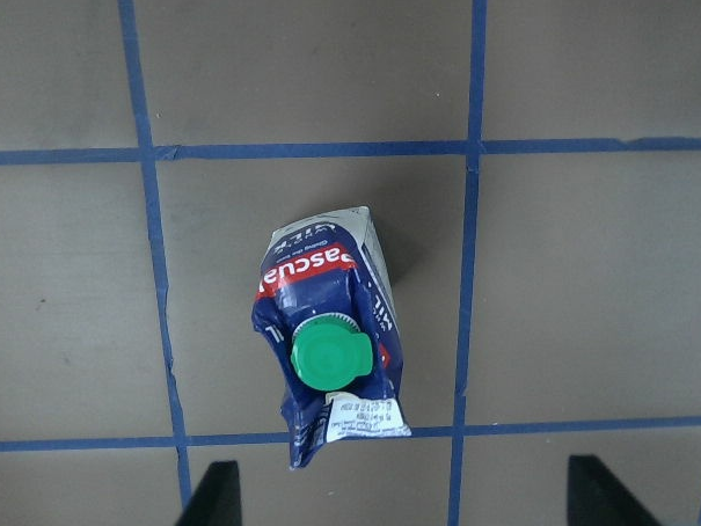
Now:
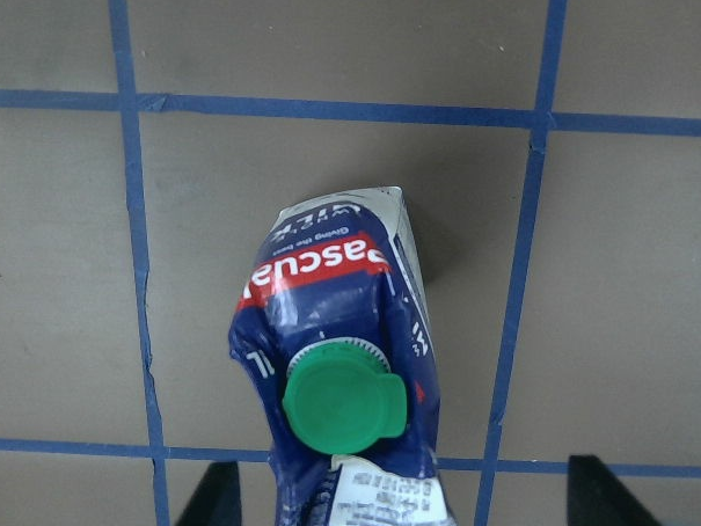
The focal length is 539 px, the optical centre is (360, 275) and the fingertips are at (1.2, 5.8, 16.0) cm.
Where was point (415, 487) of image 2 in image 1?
[381, 406]
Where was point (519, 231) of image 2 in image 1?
[464, 235]
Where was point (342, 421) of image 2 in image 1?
[330, 367]
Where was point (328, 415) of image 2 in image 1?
[321, 364]
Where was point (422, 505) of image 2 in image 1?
[386, 417]
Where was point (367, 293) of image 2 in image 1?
[342, 283]
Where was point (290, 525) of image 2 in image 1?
[300, 440]
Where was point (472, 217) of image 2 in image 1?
[425, 226]
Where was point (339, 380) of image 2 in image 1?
[327, 340]
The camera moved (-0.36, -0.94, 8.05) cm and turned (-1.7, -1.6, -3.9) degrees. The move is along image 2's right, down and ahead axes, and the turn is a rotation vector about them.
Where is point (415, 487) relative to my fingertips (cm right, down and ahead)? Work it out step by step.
In image 1: (381, 406)
Lens distortion: small
Corrected for the turn = (381, 406) rotated by (1.7, 1.6, 3.9) degrees = (388, 391)
Shift in y = 391 - 487 = -96 px
Pixels from centre = 391 - 275 = 116 px
Depth = (focal length × move down - pixels from centre × move ahead) / shift = (539 × (-0.94) - 116 × 8.05) / (-96) = (-506.66 - 933.8) / (-96) = -1440.46 / (-96) = 15.0 cm
Right of the camera = (x - centre x) × depth / focal length = (415 - 360) × 15.0 / 539 = 1.5 cm
Down from the camera = (y - centre y) × depth / focal length = (487 - 275) × 15.0 / 539 = 5.9 cm
Offset = (right, down, depth) - fingertips = (1.5, 5.9, 15.0) - (1.2, 5.8, 16.0) = (0.3, 0.1, -1.0) cm
Between the fingers? yes
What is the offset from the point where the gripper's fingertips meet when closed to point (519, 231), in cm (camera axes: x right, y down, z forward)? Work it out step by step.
In image 1: (464, 235)
Lens distortion: small
Corrected for the turn = (464, 235) rotated by (1.7, 1.6, 3.9) degrees = (483, 226)
Shift in x = 483 - 519 = -36 px
Pixels from centre = 483 - 360 = 123 px
Depth = (focal length × move right - pixels from centre × move ahead) / shift = (539 × (-0.36) - 123 × 8.05) / (-36) = (-194.04 - 990.15) / (-36) = -1184.19 / (-36) = 32.9 cm
Right of the camera = (x - centre x) × depth / focal length = (519 - 360) × 32.9 / 539 = 9.7 cm
Down from the camera = (y - centre y) × depth / focal length = (231 - 275) × 32.9 / 539 = -2.7 cm
Offset = (right, down, depth) - fingertips = (9.7, -2.7, 32.9) - (1.2, 5.8, 16.0) = (8.5, -8.5, 16.9) cm
Between the fingers? no
